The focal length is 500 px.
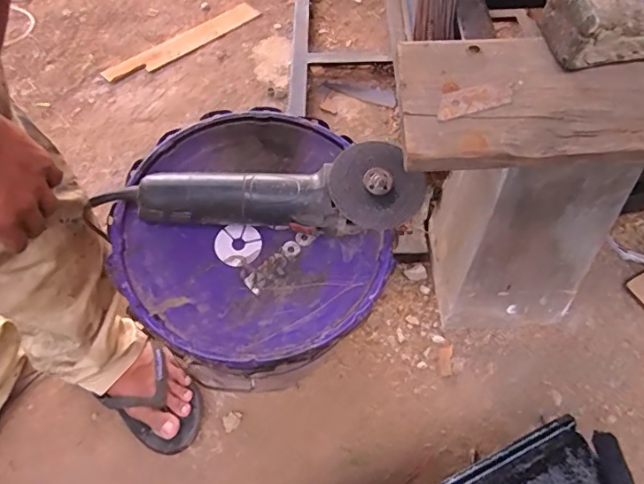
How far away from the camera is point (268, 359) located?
50.4cm

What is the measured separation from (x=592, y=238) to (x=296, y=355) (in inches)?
17.95

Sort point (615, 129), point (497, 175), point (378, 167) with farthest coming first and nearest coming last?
point (497, 175) → point (378, 167) → point (615, 129)

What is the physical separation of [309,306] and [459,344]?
44.1 cm

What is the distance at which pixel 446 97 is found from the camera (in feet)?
0.998

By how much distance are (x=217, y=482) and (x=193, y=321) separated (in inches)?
15.07

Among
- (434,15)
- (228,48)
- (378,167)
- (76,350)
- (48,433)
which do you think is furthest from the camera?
(228,48)

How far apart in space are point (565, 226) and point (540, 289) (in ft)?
0.553

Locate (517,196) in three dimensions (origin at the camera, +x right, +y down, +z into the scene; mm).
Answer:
(244, -58, 600)

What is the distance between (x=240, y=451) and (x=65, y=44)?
45.59 inches

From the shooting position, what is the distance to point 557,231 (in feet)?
2.196

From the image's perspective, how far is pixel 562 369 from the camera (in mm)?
853

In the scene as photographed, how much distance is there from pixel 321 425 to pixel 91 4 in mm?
1351

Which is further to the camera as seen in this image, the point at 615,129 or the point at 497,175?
the point at 497,175

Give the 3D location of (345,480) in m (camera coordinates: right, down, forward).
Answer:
(0.039, 0.347, 0.780)

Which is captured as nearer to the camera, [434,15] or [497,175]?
[434,15]

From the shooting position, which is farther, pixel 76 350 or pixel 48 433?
pixel 48 433

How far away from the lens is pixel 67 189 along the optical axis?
632mm

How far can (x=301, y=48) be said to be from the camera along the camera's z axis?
4.233 ft

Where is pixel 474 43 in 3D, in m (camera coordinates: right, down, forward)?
(0.103, -0.134, 0.318)

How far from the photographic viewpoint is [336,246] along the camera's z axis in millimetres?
568

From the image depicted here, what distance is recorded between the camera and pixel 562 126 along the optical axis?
0.297 metres

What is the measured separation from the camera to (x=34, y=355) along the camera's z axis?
0.778 m
